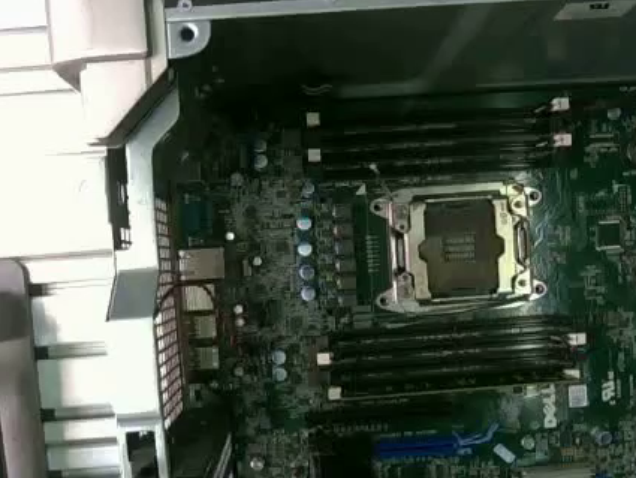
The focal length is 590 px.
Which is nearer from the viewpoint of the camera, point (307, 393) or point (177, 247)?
point (177, 247)

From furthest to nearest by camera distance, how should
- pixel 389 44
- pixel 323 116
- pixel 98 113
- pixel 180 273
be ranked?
pixel 323 116, pixel 180 273, pixel 389 44, pixel 98 113

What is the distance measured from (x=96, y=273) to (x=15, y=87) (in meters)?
0.125

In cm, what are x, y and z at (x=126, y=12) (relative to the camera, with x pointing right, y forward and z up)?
(-6.5, 20.2, 7.6)

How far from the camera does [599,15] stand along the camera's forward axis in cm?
25.8

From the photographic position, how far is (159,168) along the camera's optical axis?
223 millimetres

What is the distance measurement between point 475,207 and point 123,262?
0.709 feet

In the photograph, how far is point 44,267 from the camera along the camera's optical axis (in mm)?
364

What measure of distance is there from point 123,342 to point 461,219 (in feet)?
0.725

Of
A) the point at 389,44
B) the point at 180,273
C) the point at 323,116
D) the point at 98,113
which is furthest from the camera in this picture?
the point at 323,116

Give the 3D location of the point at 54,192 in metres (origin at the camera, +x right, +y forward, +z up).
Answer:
(-0.164, 0.365, 0.029)

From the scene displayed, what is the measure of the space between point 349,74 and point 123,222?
15.4 centimetres

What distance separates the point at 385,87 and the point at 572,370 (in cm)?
19.5

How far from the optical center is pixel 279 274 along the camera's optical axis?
349mm

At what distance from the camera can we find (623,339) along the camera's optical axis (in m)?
0.355

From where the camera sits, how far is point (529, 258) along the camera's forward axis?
0.351 m

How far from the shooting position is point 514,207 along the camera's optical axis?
0.353m

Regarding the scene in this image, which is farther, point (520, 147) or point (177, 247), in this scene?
point (520, 147)

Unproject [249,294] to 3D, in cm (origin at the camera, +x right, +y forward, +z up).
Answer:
(-4.1, 34.7, -3.3)

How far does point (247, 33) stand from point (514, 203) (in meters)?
0.201

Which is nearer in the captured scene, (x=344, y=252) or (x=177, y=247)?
(x=177, y=247)

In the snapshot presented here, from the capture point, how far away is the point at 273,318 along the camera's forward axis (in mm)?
348

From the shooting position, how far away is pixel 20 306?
358 millimetres
